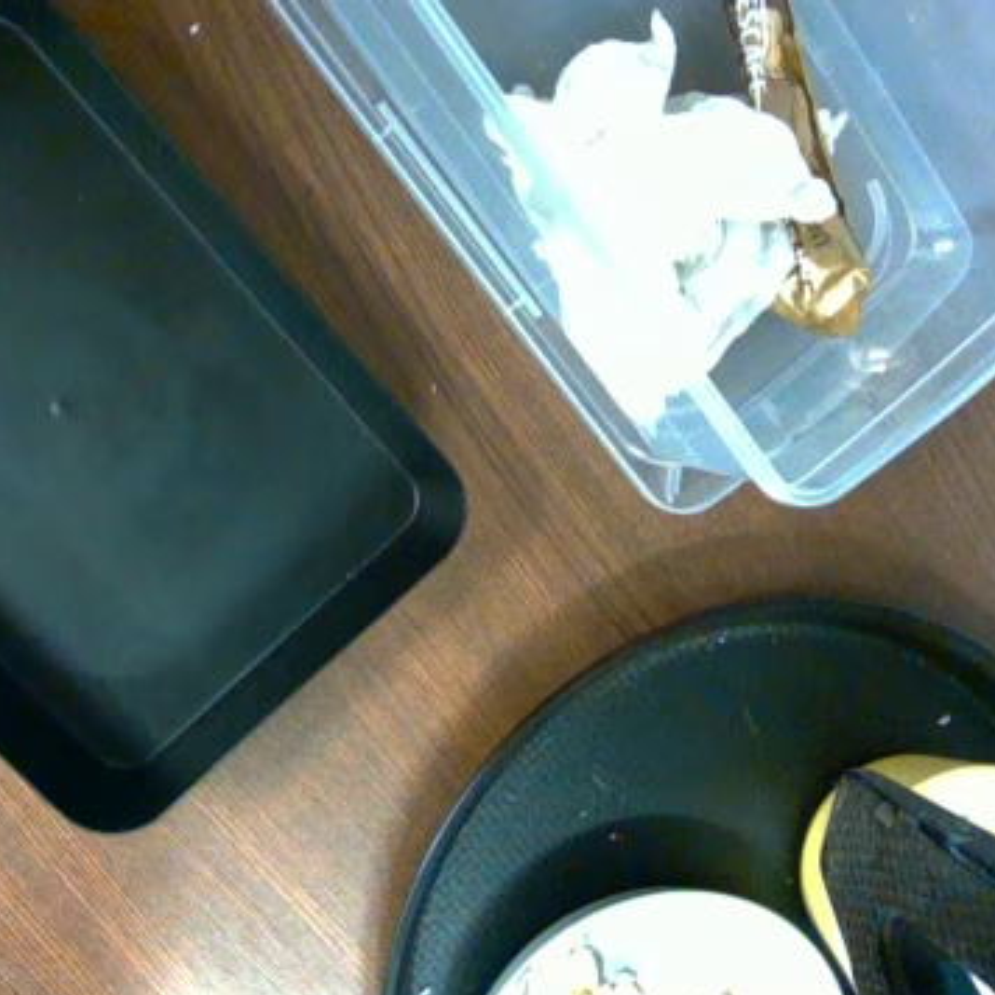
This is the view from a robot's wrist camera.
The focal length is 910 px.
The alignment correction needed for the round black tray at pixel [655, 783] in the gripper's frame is 11.5 cm right and 21.3 cm down.
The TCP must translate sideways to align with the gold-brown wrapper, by 17.4 cm right.
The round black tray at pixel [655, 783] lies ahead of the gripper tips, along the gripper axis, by 23.3 cm.
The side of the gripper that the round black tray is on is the right.
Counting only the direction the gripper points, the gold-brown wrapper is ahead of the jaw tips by 29.7 cm.
